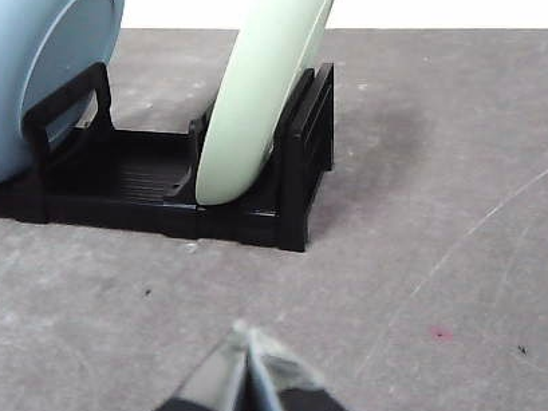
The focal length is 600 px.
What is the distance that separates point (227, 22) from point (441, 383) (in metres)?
0.624

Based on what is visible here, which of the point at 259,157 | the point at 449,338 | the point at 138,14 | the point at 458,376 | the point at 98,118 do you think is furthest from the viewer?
the point at 138,14

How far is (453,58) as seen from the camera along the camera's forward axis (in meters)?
0.638

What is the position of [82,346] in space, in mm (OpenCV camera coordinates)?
(-97, 72, 302)

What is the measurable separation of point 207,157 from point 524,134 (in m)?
0.288

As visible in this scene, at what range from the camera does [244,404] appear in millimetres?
114

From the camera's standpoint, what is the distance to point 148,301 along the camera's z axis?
331mm

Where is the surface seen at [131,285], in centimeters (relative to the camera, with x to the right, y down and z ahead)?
(-8.2, 4.6, 34.3)

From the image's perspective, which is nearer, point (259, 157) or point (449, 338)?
point (449, 338)

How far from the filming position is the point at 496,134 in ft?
1.585

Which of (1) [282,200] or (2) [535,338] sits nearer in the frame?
(2) [535,338]

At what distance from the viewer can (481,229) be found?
14.72 inches

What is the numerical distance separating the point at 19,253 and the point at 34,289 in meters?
0.043

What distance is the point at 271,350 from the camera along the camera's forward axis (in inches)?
4.57

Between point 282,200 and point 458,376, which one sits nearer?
point 458,376

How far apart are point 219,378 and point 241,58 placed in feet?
0.653

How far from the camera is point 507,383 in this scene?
0.272 metres

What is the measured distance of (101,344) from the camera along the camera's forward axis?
30.2 cm

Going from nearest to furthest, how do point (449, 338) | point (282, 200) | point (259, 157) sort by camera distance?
1. point (449, 338)
2. point (259, 157)
3. point (282, 200)

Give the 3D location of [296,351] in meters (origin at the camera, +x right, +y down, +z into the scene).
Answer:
(0.011, 0.072, 0.294)

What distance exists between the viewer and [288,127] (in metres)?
0.330

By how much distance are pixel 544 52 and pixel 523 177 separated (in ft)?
0.883

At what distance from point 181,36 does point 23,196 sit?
429 millimetres
